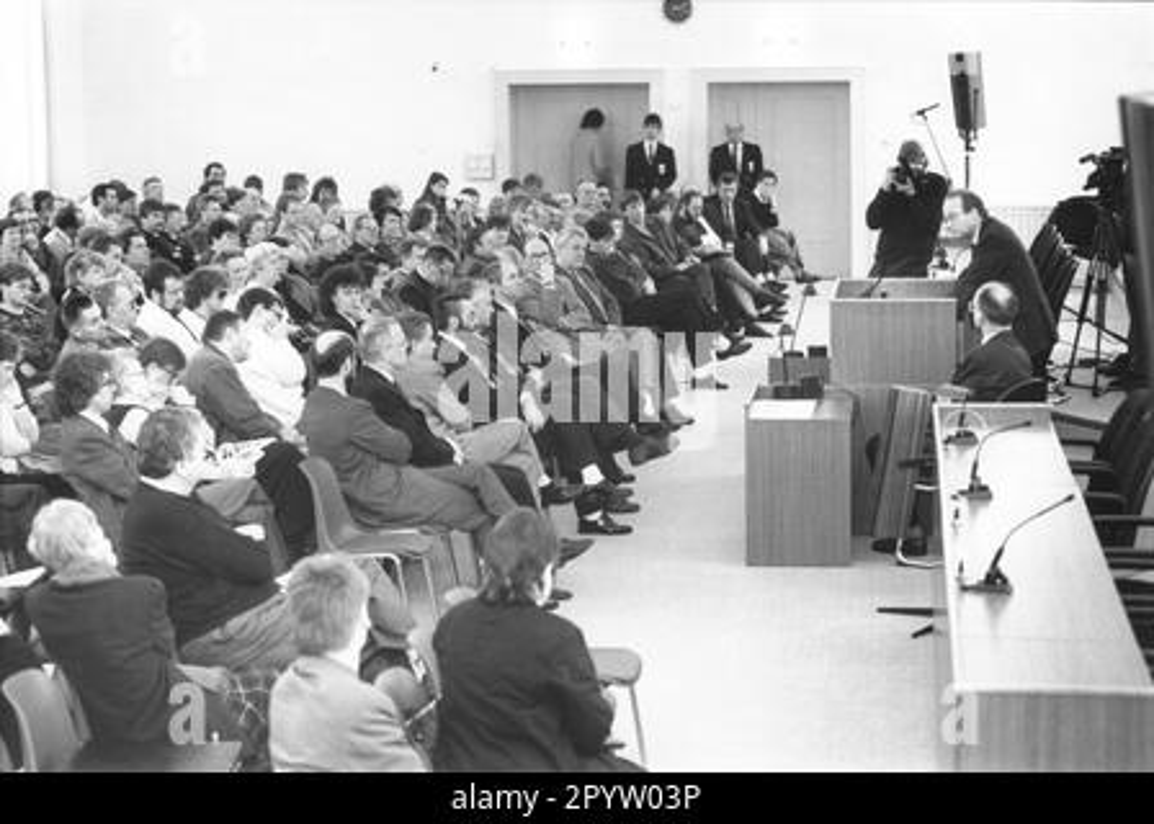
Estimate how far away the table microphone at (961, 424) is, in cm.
717.4
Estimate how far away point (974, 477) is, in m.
6.27
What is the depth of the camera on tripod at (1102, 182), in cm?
1162.5
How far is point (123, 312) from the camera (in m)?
8.25
